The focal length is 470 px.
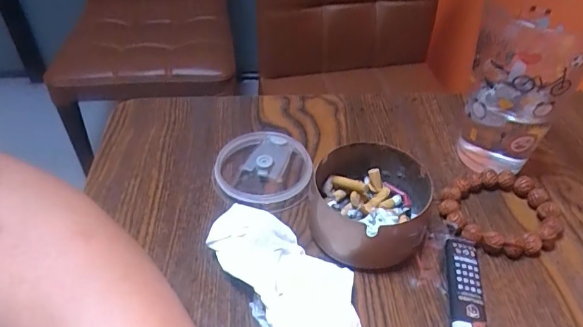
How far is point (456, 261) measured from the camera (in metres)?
0.325

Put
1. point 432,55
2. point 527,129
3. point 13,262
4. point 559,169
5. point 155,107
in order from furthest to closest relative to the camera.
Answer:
point 432,55, point 155,107, point 559,169, point 527,129, point 13,262

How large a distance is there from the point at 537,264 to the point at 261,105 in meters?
0.277

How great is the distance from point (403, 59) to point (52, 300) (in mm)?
1097

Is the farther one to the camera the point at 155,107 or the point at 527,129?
the point at 155,107

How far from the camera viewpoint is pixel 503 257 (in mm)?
343

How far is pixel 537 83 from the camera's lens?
0.324 m

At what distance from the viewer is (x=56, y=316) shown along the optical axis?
0.228 metres

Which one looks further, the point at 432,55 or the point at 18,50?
the point at 18,50

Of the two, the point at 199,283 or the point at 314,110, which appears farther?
the point at 314,110

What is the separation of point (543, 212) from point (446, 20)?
795 mm

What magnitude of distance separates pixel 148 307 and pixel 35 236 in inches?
3.00

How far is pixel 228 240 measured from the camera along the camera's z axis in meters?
0.326

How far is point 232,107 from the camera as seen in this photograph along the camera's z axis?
1.519 feet

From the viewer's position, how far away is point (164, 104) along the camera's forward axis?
473mm

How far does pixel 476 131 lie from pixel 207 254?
238 mm

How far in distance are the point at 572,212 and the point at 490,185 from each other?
0.214 feet

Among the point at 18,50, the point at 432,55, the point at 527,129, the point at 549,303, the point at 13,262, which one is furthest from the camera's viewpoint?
the point at 18,50

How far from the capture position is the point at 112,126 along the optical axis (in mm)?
451

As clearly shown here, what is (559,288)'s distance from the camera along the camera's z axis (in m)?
0.326

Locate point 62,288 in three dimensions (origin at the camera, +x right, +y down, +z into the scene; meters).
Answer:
(-0.116, 0.064, 0.237)

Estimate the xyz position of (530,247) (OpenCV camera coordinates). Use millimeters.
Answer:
(173, 61, 338)

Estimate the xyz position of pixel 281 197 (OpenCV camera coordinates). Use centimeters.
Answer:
(-0.8, 2.7, 36.8)
